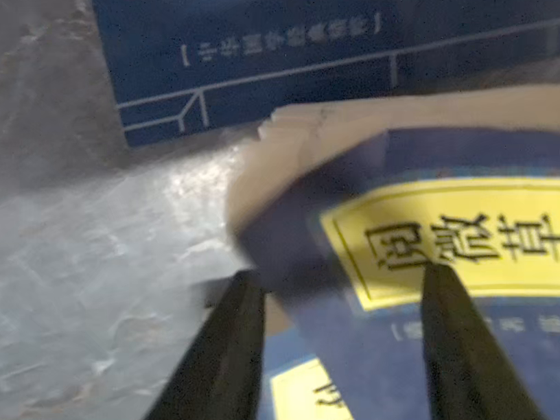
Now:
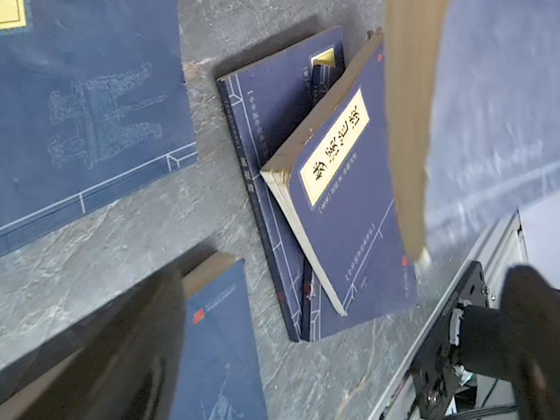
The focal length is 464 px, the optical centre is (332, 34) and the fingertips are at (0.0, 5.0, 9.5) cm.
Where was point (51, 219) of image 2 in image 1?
[503, 51]
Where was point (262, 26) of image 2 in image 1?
out of view
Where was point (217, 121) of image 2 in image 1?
out of view
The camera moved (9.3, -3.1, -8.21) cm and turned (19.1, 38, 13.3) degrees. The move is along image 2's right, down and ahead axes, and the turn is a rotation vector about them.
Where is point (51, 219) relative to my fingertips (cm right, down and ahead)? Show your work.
In image 1: (503, 51)
Lens distortion: small
Corrected for the turn = (503, 51) rotated by (-19.1, -38, -13.3) degrees = (203, 212)
Disparity in x = 203 - 51 = 152 px
Pixels from centre = 203 - 332 = -129 px
Depth = (focal length * move right - pixels from centre * move ahead) / disparity = (464 * 9.3 - (-129) * (-8.21)) / 152 = (4315.2 - 1059.09) / 152 = 3256.11 / 152 = 21.4 cm
Right of the camera ~ -13.0 cm
Down from the camera ~ 8.1 cm
Offset = (right, down, depth) - fingertips = (-13.0, 8.1, 21.4) - (0.0, 5.0, 9.5) = (-13.0, 3.1, 11.9) cm
Is that point where the fingertips would close? no
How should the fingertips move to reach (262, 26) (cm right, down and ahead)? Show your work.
In image 1: out of view, so can't triangulate
Depth by eye ~ 35.3 cm
Right of the camera = (x - centre x) * depth / focal length = (262 - 332) * 35.3 / 464 = -5.3 cm
Down from the camera = (y - centre y) * depth / focal length = (26 - 34) * 35.3 / 464 = -0.6 cm
Offset = (right, down, depth) - fingertips = (-5.3, -0.6, 35.3) - (0.0, 5.0, 9.5) = (-5.3, -5.6, 25.8) cm
Is that point where the fingertips would close? no
